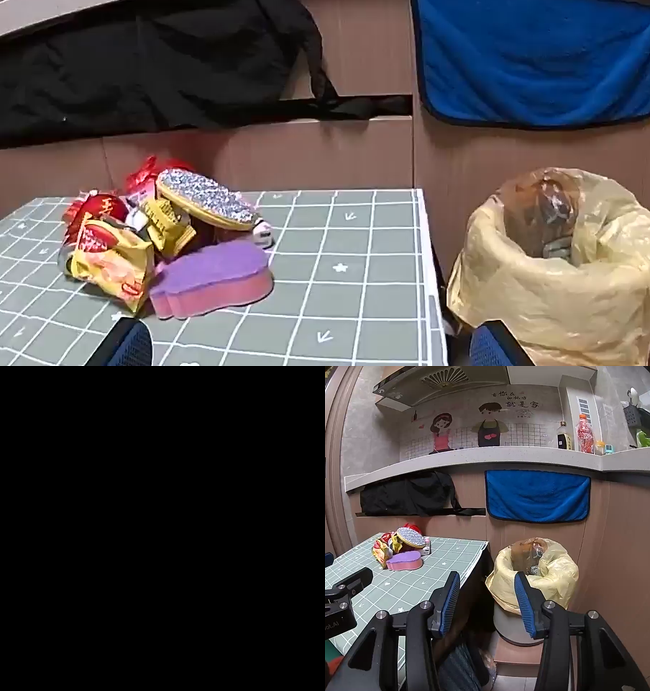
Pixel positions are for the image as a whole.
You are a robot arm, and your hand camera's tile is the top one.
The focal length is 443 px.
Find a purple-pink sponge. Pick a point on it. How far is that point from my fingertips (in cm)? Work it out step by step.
Where the fingertips would meet: pixel (309, 312), depth ≈ 13.1 cm
Purple-pink sponge: pixel (211, 280), depth ≈ 36.6 cm
Ahead = object depth - fingertip depth = 36.6 - 13.1 = 23.5 cm
Right of the fingertips ≈ -8.4 cm
Down from the fingertips ≈ 3.6 cm
Total distance = √(ahead² + right² + down²) = √(23.5² + (-8.4)² + 3.6²) = 25.2 cm
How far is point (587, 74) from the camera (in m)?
0.470
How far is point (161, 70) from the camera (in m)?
0.526
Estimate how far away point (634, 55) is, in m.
0.444
